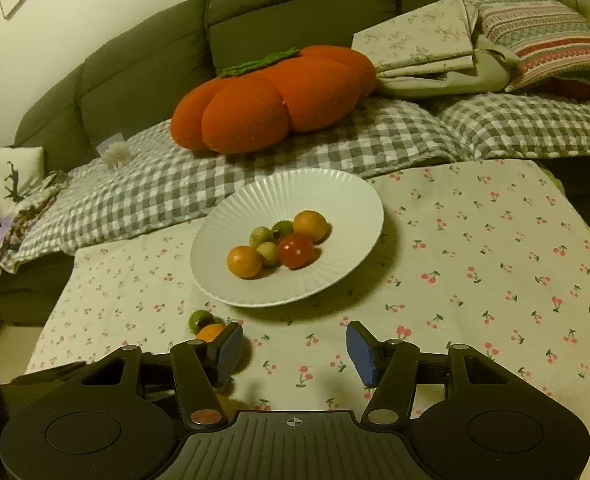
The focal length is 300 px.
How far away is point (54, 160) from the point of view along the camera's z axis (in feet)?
2.966

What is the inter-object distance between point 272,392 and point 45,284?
0.771m

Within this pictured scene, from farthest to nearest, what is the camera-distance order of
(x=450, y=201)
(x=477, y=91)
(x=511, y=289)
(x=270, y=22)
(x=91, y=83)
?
(x=91, y=83), (x=270, y=22), (x=477, y=91), (x=450, y=201), (x=511, y=289)

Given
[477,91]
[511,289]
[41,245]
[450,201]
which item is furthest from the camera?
[41,245]

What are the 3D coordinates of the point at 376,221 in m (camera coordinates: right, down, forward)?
(0.077, -0.018, 0.279)

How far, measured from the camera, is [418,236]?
0.985ft

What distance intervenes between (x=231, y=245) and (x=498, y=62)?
53.9 cm

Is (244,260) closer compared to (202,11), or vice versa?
(244,260)

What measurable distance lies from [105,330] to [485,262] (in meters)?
0.445

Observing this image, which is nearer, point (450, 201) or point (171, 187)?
point (450, 201)

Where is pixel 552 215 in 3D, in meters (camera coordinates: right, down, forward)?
(0.286, -0.032, 0.246)

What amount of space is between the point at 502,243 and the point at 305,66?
33.7cm

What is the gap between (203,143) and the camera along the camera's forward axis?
1.402 ft

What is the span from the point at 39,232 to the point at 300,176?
681 millimetres

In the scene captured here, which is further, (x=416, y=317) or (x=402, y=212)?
(x=402, y=212)

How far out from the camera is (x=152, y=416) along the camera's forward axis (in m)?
0.051

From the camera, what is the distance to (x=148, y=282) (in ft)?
1.211

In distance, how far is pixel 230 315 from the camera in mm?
290

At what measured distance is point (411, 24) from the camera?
48.5cm

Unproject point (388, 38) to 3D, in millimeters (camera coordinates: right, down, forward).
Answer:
(199, -438, 525)

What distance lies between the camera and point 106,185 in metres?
0.526

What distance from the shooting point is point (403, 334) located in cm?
22.4

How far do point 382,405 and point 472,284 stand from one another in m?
0.225
